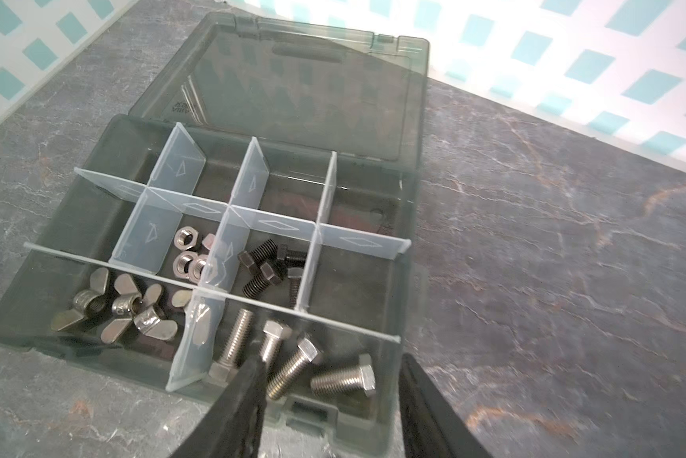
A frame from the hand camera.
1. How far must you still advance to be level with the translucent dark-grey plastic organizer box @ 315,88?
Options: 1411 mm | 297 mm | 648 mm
297 mm
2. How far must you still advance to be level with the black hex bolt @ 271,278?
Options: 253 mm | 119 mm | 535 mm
119 mm
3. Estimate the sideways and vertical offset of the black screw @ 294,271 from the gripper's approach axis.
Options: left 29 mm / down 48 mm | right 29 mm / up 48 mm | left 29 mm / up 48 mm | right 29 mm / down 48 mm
left 29 mm / down 48 mm
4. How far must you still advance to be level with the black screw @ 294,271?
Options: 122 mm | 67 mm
122 mm
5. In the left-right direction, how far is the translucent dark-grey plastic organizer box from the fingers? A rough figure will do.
Left 15 mm.
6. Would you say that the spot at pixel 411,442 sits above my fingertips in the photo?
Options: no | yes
no
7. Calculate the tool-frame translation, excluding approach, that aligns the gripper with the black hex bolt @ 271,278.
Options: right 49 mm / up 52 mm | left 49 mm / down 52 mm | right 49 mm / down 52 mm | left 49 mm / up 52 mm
left 49 mm / down 52 mm
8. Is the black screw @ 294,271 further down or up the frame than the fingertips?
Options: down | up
up
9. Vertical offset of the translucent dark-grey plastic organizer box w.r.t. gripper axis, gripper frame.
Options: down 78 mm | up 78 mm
up 78 mm
